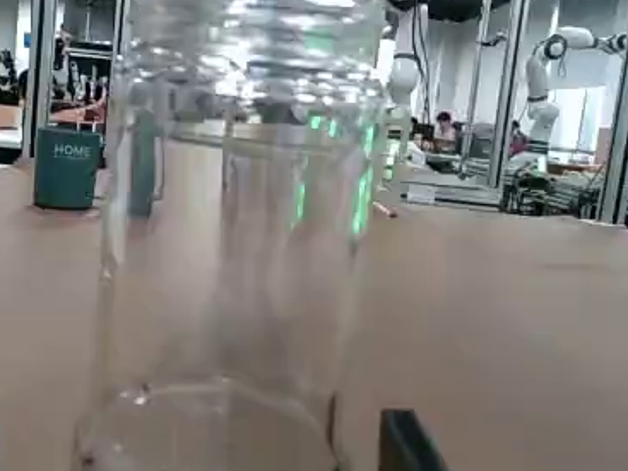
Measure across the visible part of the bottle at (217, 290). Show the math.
Actual size ≈ 5.3 cm
Edges: (102, 283), (349, 299)
Size in the image = √((349 - 102)² + (299 - 283)²) = 248 px
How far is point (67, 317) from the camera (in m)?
0.425
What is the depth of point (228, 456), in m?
0.141
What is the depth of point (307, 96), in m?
0.125
